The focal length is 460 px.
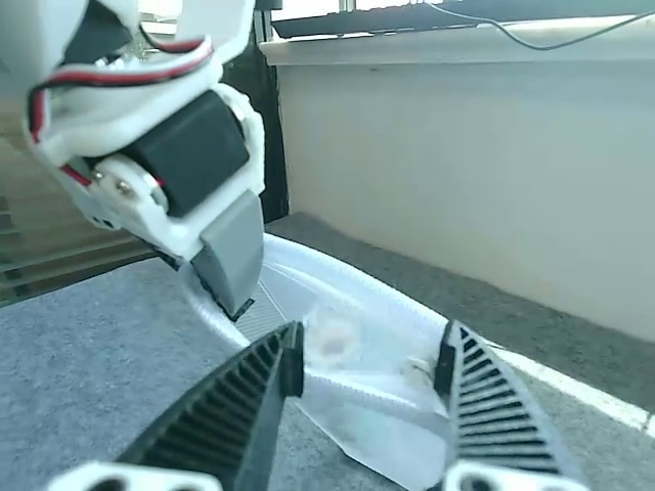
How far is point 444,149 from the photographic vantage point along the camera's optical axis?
0.513m

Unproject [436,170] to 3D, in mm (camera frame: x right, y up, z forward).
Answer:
(112, 87, 531)

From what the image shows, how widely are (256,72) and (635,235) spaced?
547mm

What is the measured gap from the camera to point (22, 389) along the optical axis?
1.280ft

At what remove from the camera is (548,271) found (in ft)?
1.543

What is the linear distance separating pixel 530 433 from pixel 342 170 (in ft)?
1.918

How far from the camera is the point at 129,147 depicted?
11.7 centimetres

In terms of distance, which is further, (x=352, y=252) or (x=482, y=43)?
(x=352, y=252)

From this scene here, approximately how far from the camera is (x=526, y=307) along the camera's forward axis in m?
0.467

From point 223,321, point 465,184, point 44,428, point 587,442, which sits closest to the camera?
point 223,321

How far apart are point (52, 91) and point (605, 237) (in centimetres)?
43.7

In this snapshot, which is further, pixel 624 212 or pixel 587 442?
pixel 624 212

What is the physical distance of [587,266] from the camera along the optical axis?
0.438 m

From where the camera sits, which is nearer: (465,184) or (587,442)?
(587,442)

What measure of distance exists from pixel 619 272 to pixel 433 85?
0.261 metres

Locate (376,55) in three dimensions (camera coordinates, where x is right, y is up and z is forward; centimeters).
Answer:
(4.1, 21.3, 51.8)

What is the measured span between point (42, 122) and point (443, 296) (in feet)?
1.428

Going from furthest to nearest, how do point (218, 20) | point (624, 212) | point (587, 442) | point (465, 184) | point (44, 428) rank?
point (465, 184), point (624, 212), point (44, 428), point (587, 442), point (218, 20)

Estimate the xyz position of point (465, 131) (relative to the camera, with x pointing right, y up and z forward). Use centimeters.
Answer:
(13.3, 12.1, 48.7)

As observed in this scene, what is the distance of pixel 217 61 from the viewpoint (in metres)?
0.129

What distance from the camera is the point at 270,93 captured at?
71.8cm

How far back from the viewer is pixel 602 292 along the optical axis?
0.436 m

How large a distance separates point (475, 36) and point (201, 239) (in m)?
0.363
